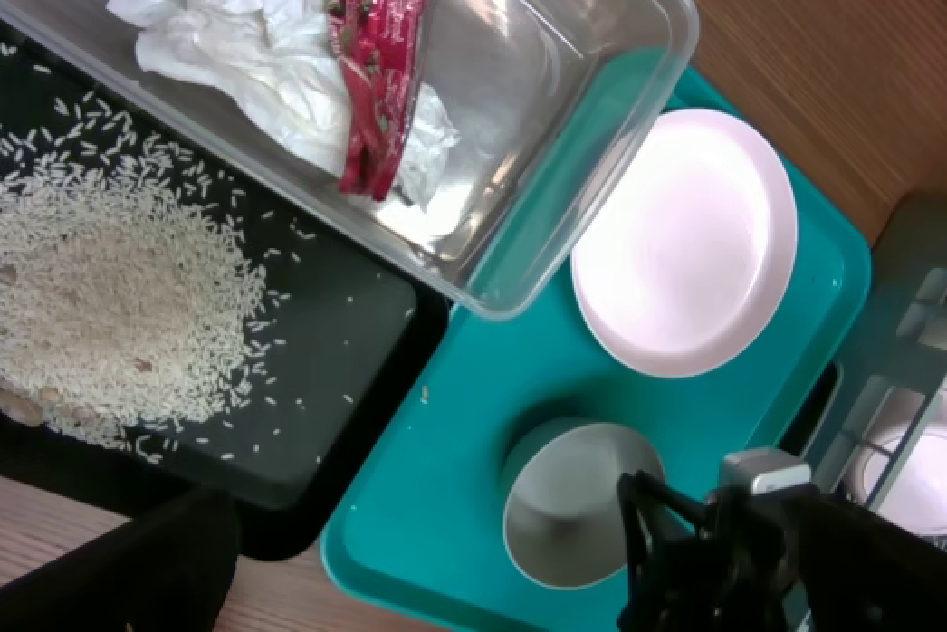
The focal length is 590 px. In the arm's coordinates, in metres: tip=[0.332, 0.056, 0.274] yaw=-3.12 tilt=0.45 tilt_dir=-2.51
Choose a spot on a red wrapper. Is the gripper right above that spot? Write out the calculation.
Red wrapper: pixel (377, 8)
Where the gripper would land: (348, 273)
Error right in the picture: about 0.015 m
Error up in the picture: about 0.137 m
Picture right, in the arm's axes = (cos(yaw), sin(yaw)) = (cos(-3.12), sin(-3.12)) = (-1.000, -0.022)
Picture up, in the arm's axes = (-sin(yaw), cos(yaw)) = (0.022, -1.000)
Move = error right * picture right + error up * picture up = 0.015 * (-1.000, -0.022) + 0.137 * (0.022, -1.000) = (-0.012, -0.137) m
Target = tip + move = (0.332, 0.056) + (-0.012, -0.137) = (0.320, -0.081) m
Length of the move = sqrt((-0.012)^2 + (-0.137)^2) = 0.138 m
Lined up (within 0.02 m)? 0.138 >= 0.02, so no
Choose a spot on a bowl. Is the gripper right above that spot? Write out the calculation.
Bowl: pixel (687, 248)
Where the gripper would land: (348, 273)
Error right in the picture: about 0.236 m
Error up in the picture: about 0.008 m
Picture right, in the arm's axes = (cos(yaw), sin(yaw)) = (cos(-3.12), sin(-3.12)) = (-1.000, -0.022)
Picture up, in the arm's axes = (-sin(yaw), cos(yaw)) = (0.022, -1.000)
Move = error right * picture right + error up * picture up = 0.236 * (-1.000, -0.022) + 0.008 * (0.022, -1.000) = (-0.236, -0.013) m
Target = tip + move = (0.332, 0.056) + (-0.236, -0.013) = (0.096, 0.043) m
Length of the move = sqrt((-0.236)^2 + (-0.013)^2) = 0.236 m
Lined up (within 0.02 m)? 0.236 >= 0.02, so no
